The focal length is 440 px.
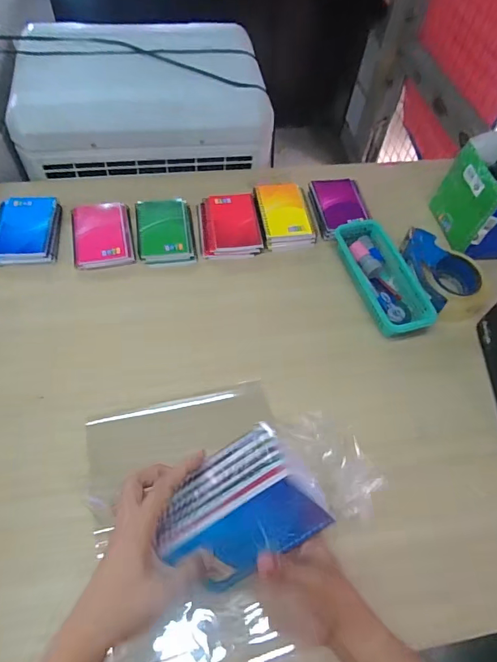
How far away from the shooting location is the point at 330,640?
1.189ft

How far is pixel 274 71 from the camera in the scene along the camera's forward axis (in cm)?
222.4

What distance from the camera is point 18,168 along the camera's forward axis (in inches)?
35.60

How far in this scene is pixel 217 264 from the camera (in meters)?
0.784

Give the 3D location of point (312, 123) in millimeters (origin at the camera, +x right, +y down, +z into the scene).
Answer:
(374, -1210, 2533)

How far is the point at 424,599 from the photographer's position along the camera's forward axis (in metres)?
0.677

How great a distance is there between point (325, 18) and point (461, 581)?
246.0 centimetres

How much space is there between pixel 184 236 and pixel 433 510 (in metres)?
0.618

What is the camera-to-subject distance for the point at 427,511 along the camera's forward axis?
0.698m

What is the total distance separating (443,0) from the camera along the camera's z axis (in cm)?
160.0

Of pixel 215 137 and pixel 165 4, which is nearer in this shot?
pixel 215 137

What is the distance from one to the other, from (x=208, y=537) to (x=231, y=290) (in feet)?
1.655

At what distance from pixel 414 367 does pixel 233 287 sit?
34.7cm

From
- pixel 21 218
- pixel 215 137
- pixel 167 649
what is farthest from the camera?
pixel 215 137

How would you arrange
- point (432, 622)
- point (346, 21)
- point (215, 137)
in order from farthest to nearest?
point (346, 21), point (215, 137), point (432, 622)

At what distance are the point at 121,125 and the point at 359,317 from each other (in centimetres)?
57.6

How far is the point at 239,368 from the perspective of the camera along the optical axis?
0.818 meters

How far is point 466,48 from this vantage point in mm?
1515

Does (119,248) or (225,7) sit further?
(225,7)

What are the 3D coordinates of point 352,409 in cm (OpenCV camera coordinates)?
(19.0, 14.3, 79.1)

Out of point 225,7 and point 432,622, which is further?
point 225,7

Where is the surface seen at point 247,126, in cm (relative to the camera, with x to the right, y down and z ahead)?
(-0.3, -40.5, 86.1)

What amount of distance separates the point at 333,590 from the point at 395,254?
582mm
